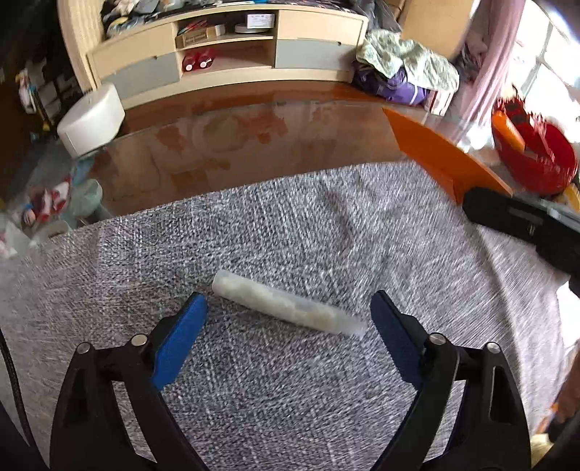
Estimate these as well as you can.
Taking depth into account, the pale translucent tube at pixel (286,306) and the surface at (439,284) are 11 cm apart.
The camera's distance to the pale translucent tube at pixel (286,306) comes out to 12 cm.
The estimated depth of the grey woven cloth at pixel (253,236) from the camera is 13 cm.
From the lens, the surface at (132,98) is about 82 cm away.
